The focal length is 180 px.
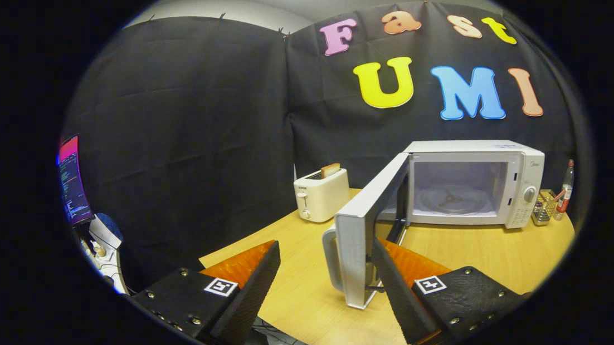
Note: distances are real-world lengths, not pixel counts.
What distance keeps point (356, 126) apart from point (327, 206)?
1.720 feet

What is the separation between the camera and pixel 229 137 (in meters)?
0.82

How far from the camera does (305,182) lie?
0.59 meters

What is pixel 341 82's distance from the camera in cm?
87.4

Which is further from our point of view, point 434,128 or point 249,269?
point 434,128

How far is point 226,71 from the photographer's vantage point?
0.74 m

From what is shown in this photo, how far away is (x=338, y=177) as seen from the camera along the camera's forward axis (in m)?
0.64

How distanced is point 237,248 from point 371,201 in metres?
0.51

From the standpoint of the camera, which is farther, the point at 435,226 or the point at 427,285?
the point at 435,226

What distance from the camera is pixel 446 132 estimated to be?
1.998ft

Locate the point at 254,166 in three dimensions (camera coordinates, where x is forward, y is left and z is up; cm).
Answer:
(92.8, 27.3, 3.4)

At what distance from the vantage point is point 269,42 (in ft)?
2.87

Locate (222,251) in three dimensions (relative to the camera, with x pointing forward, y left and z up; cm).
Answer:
(49.3, 28.0, -28.8)

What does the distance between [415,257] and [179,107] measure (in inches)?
36.75

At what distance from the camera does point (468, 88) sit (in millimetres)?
464

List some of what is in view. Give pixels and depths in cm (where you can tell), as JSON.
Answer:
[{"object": "handle", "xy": [330, 256]}, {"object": "small wire basket", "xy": [544, 207]}, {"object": "cream toaster", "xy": [321, 193], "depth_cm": 57.4}, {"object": "wooden table", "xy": [466, 253], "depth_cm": 24.9}, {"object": "glass turntable", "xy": [455, 200]}, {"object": "monitor", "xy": [72, 181]}]

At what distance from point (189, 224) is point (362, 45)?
4.487 feet

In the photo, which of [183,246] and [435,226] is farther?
[183,246]
